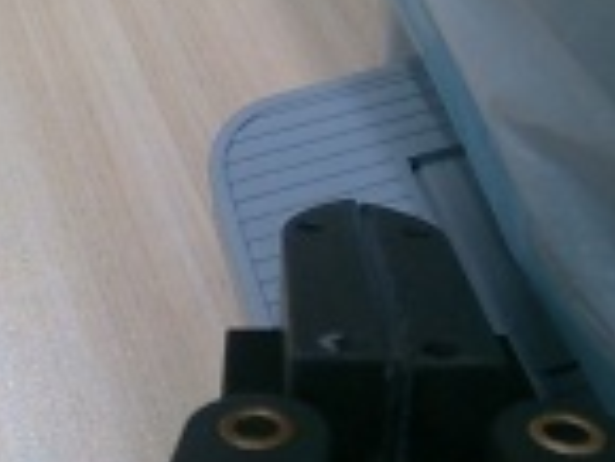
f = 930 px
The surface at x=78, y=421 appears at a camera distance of 13.2 cm.
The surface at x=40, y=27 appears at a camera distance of 17.0 cm.
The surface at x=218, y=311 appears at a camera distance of 14.2 cm.
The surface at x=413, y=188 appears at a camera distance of 11.2 cm.
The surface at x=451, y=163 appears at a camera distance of 11.3 cm.
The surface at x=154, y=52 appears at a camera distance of 16.9 cm.
